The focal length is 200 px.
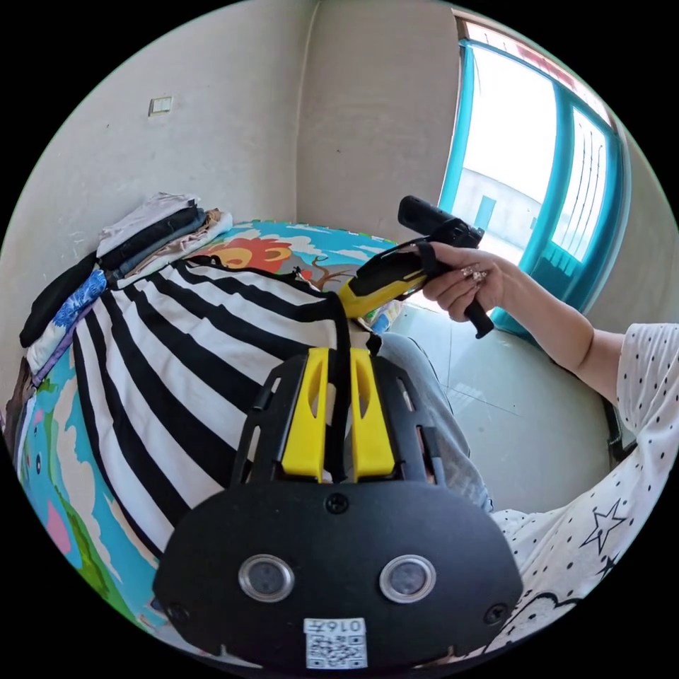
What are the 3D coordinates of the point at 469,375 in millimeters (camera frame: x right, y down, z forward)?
(963, 211, 1306)

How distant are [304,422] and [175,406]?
223 millimetres

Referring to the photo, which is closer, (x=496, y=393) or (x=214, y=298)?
(x=214, y=298)

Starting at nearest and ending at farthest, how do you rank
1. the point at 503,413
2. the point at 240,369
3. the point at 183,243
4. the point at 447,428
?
the point at 240,369 → the point at 447,428 → the point at 183,243 → the point at 503,413

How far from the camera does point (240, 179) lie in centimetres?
96.7

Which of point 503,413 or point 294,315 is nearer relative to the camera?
point 294,315

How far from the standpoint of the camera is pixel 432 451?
6.4 cm

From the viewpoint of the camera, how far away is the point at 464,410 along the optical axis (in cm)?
111.2

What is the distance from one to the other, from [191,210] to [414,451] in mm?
889

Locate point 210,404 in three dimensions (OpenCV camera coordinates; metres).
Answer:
(-0.157, 0.068, 0.202)

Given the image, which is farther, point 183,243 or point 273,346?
point 183,243

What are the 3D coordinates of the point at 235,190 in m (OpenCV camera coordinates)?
(-0.721, -1.057, 0.986)

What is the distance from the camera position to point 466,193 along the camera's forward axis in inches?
43.36

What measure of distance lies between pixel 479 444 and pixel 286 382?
4.399 feet

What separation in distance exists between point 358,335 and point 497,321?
6.915 ft

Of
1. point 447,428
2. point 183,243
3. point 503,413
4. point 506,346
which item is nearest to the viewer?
point 447,428

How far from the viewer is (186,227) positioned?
20.45 inches

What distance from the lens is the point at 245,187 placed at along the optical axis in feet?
3.419

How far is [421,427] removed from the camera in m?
0.074

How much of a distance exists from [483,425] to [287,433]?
141.9cm

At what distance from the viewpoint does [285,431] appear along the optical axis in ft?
0.234

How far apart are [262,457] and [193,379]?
0.747 ft

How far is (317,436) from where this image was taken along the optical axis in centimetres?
7.1
